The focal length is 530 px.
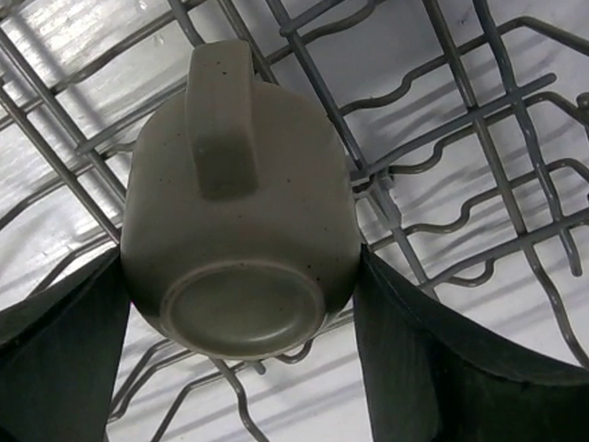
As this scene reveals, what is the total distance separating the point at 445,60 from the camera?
182 millimetres

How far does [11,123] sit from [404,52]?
0.14 m

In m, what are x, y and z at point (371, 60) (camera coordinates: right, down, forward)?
(0.026, -0.055, 0.181)

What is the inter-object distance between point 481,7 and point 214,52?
0.319 feet

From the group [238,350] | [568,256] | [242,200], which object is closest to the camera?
[242,200]

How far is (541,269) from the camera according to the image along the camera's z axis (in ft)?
0.76

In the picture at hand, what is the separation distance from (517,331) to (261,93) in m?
0.19

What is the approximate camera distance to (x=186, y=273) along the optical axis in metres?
0.12

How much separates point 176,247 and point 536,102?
14.3 cm

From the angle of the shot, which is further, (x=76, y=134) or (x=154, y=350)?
(x=154, y=350)

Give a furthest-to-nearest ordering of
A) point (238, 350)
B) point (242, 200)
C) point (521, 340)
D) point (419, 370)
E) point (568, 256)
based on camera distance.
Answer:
1. point (521, 340)
2. point (568, 256)
3. point (238, 350)
4. point (242, 200)
5. point (419, 370)

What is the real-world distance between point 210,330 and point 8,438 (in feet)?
0.20

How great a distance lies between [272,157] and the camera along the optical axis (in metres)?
0.12

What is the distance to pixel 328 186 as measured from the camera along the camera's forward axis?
0.422 ft

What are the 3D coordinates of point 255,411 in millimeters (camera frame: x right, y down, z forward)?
(-20, 97, 271)

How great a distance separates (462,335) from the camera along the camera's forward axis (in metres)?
0.09

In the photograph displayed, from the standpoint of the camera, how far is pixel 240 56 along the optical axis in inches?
4.78

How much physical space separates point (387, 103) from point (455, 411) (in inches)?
5.34

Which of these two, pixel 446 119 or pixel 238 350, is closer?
pixel 238 350

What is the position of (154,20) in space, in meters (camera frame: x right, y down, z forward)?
(-0.047, -0.067, 0.169)

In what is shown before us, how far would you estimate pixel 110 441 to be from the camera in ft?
0.90

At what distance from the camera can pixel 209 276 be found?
4.62 inches

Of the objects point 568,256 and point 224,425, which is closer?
point 568,256
